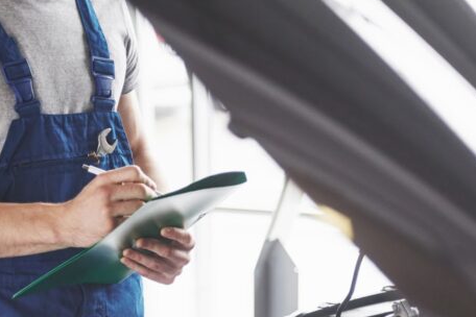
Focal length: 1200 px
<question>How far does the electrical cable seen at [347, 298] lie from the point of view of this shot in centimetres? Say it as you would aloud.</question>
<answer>Two hundred ten centimetres.</answer>
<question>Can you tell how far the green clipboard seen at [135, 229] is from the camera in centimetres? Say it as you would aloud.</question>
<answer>One hundred seventy-four centimetres.</answer>
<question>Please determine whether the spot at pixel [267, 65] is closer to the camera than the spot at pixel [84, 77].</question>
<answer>Yes.</answer>
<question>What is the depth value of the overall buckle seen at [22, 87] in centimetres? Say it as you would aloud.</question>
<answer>One hundred ninety-eight centimetres.</answer>
